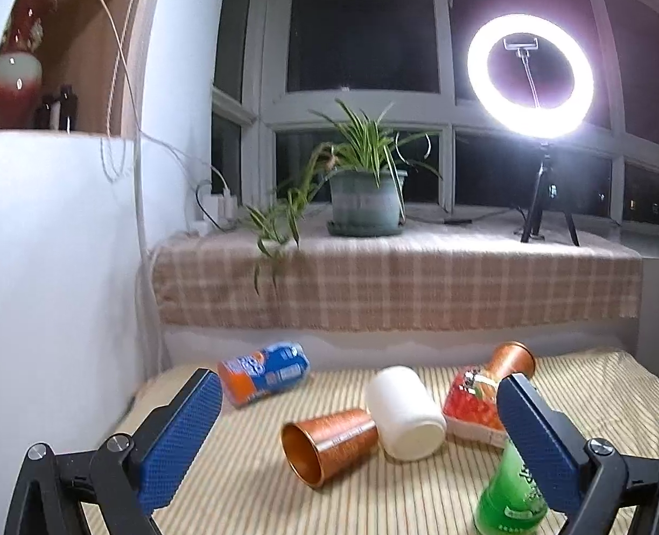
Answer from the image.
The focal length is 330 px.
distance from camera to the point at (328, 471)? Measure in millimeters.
269 mm
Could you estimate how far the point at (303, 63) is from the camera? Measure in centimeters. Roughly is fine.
110 cm
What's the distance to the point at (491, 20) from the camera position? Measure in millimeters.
465 mm
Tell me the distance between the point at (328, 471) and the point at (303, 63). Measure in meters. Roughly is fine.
1.29 m
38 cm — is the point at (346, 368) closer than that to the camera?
no
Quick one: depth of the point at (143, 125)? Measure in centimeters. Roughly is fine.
47 cm
